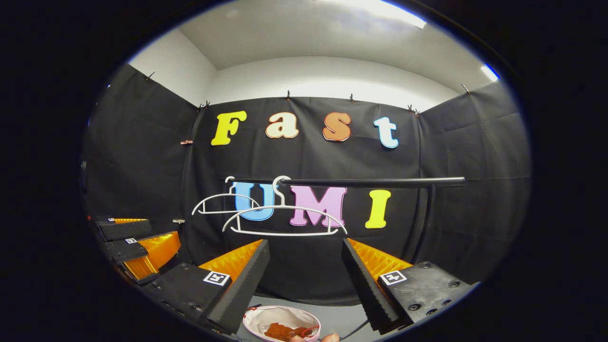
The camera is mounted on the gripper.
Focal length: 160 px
**Question:** Camera distance of pixel 294,164? Use cm.
**Answer:** Approximately 99.6 cm.

**Question:** Say how far the black rail located at 375,182 is from pixel 294,164. Use cm.
**Answer:** Just about 77.1 cm.

**Question:** Estimate, in the real 3D scene, the distance from pixel 364,172 to pixel 327,205. Use cm.
**Answer:** About 35.1 cm.

